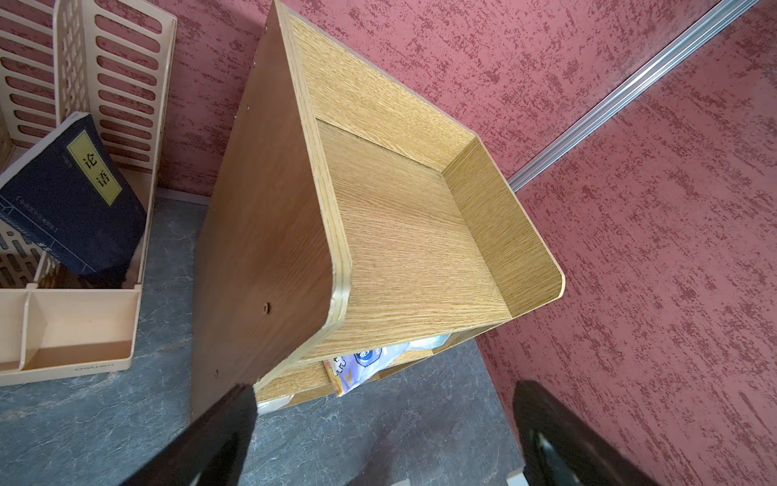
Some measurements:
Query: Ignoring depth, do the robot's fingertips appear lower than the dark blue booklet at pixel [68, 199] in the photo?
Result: yes
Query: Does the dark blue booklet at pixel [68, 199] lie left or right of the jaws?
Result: left
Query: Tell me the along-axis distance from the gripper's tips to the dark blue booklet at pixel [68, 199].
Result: about 22.6 centimetres
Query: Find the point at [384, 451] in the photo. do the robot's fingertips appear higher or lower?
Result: higher
